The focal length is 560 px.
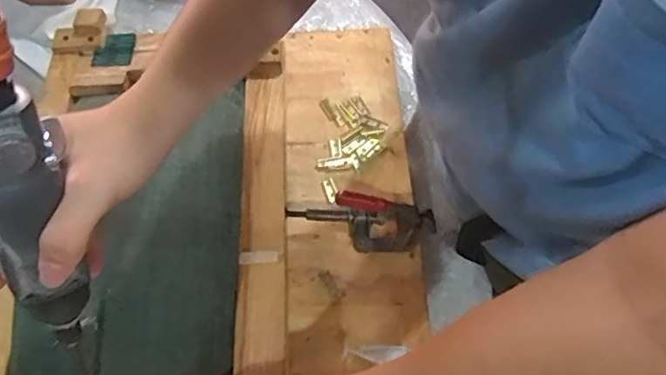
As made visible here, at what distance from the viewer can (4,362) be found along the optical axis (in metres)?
0.483

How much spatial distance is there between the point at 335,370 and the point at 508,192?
24.8 centimetres

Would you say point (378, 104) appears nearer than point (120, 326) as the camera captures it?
No

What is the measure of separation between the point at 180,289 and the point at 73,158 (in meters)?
0.229

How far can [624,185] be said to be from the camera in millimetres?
297

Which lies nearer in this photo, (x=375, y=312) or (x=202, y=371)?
(x=202, y=371)

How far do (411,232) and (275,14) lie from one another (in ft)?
0.945

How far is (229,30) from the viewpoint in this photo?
14.44 inches

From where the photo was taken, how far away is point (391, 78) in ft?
2.264

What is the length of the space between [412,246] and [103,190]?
354mm

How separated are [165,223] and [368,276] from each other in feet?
0.682

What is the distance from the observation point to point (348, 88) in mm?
689

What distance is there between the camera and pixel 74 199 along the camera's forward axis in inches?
11.90

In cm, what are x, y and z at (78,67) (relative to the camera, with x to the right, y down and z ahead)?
(-30.2, -14.2, 63.6)

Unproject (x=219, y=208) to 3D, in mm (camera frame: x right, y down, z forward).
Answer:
(-114, 20, 548)

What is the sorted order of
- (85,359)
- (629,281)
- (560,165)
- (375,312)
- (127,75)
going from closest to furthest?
1. (629,281)
2. (560,165)
3. (85,359)
4. (375,312)
5. (127,75)

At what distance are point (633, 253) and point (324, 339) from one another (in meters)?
0.330

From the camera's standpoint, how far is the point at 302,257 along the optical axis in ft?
1.913

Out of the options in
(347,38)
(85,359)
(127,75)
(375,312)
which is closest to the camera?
(85,359)

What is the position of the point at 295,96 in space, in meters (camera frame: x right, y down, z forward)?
(-0.047, -0.111, 0.676)

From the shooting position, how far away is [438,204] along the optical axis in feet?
2.182

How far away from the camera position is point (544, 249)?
444 mm

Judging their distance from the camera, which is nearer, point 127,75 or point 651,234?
point 651,234
